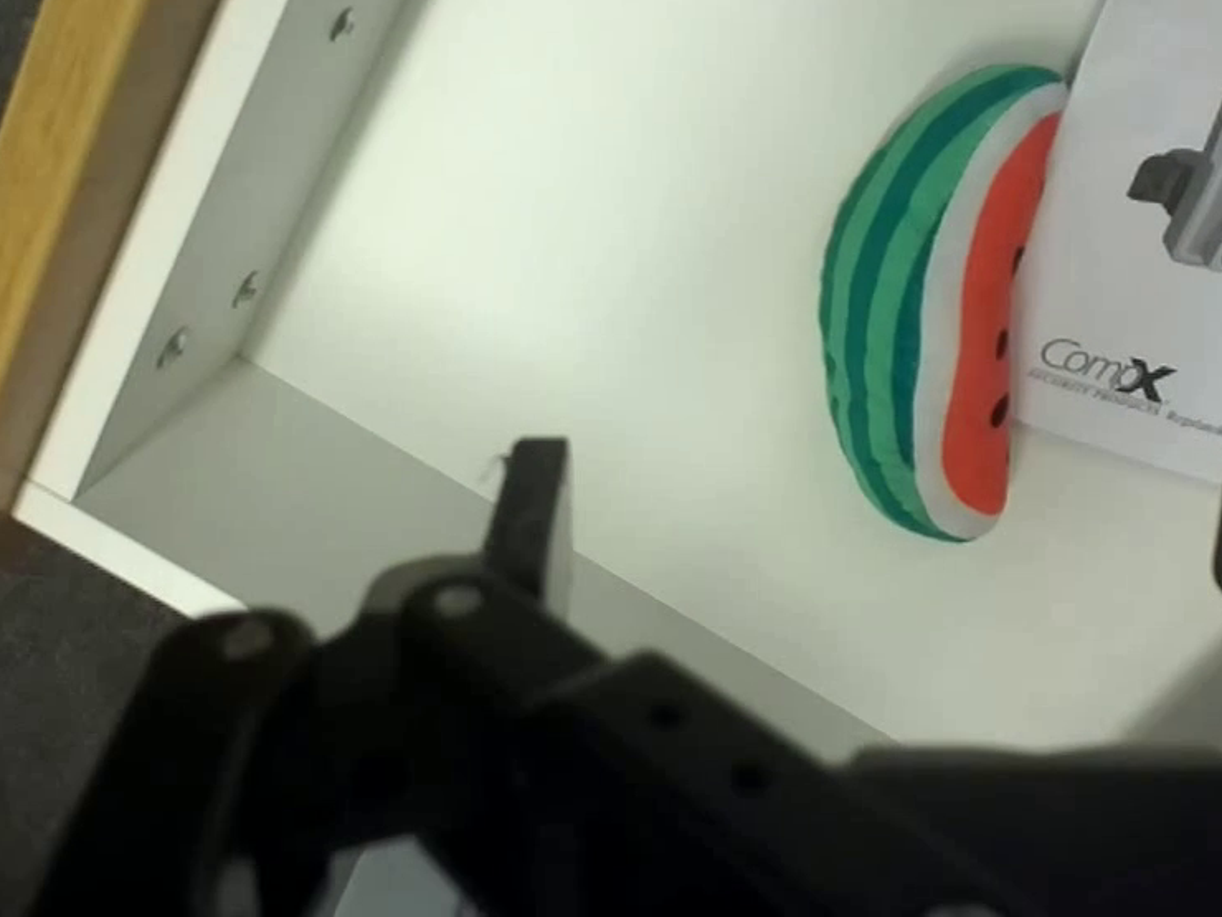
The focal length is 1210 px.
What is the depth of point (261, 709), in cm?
9.9
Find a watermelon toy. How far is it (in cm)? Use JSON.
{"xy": [935, 220], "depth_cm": 28.5}
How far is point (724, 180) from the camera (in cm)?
34.3
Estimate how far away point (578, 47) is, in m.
0.33
